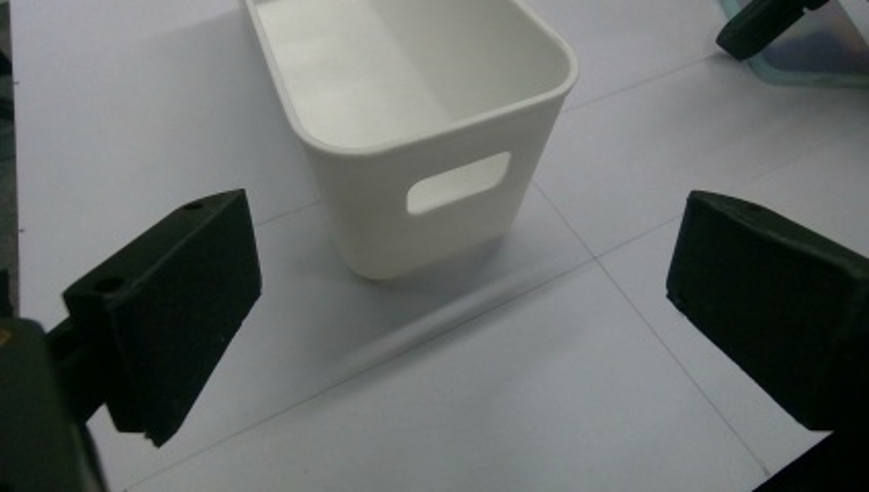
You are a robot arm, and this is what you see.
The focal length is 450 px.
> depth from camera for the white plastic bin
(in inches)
~10.3 in.
